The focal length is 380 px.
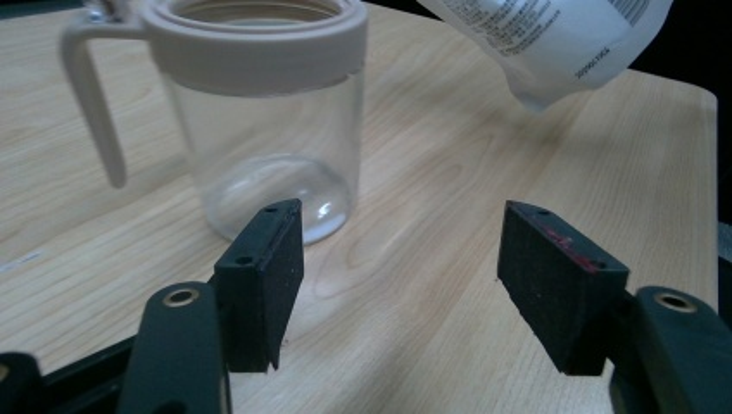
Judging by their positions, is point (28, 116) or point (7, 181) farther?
point (28, 116)

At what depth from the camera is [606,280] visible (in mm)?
67

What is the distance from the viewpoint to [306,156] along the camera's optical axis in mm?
144

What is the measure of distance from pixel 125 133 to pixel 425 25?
35.6 centimetres

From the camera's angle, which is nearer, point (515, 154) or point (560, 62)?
point (560, 62)

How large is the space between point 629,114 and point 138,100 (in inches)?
14.78

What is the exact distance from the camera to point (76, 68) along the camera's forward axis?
130 millimetres

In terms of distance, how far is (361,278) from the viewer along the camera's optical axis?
162 mm

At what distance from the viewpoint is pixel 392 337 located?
14.2 centimetres

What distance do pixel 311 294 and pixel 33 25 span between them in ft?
1.388

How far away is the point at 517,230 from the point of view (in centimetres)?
9.2

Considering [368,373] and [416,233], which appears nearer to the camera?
[368,373]

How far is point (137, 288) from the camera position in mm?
151

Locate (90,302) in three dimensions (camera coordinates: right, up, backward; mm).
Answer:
(-107, -37, -144)

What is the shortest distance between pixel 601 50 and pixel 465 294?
158 millimetres

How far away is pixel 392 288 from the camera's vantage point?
159mm

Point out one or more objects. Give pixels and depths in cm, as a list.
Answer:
- jar [259,130]: 13.2 cm

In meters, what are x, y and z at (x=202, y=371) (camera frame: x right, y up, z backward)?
(-0.022, -0.022, -0.050)
